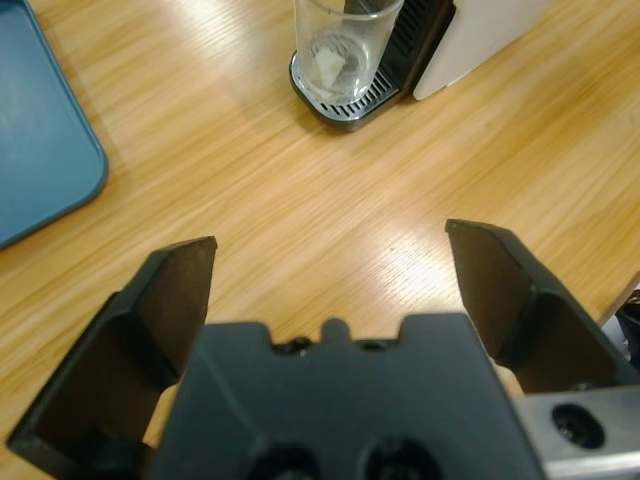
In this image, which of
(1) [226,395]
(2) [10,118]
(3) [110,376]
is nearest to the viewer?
(1) [226,395]

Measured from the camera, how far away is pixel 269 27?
28.6cm

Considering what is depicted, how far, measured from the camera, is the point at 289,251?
0.256 meters

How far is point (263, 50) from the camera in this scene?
28.2cm

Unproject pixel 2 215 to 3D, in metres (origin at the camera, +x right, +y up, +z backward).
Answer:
(-0.260, 0.035, -0.230)

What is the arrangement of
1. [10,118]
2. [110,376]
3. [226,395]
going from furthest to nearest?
[10,118], [110,376], [226,395]

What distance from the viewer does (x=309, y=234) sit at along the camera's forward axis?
10.25 inches

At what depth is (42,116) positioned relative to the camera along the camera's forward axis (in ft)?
0.804

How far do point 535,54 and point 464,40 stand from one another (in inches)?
6.31

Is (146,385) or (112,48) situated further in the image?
(112,48)

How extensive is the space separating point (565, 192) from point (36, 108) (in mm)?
495

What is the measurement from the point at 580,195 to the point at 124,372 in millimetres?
390

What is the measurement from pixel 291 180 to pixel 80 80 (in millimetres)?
207

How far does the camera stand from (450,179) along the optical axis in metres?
0.284

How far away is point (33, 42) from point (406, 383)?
0.411 metres

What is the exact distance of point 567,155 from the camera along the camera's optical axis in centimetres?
30.3

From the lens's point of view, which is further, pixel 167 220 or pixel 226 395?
pixel 167 220

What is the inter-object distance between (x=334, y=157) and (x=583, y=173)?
25.8 cm

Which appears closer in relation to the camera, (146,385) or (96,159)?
(146,385)

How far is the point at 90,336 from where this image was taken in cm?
6.5

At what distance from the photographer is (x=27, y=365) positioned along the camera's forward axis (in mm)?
218

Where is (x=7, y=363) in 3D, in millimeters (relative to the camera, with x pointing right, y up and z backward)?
(-243, -79, -217)

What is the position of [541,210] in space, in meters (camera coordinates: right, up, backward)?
(0.210, 0.048, -0.289)
